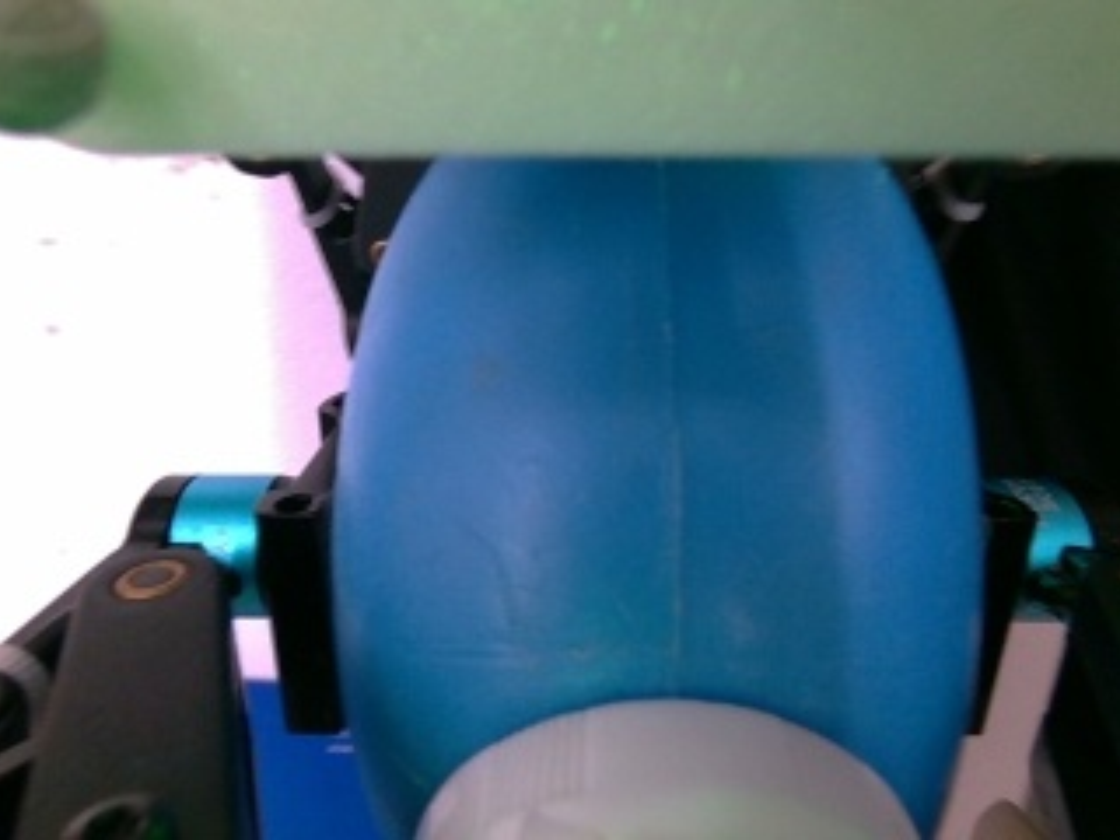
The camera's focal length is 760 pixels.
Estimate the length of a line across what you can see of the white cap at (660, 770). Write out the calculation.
Physical size ≈ 3.3 cm
Edges: (456, 770), (873, 770)
Size in pixels = 873 - 456 = 417 px
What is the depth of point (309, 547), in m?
0.084
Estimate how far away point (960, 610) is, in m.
0.067
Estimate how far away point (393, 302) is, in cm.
7.4
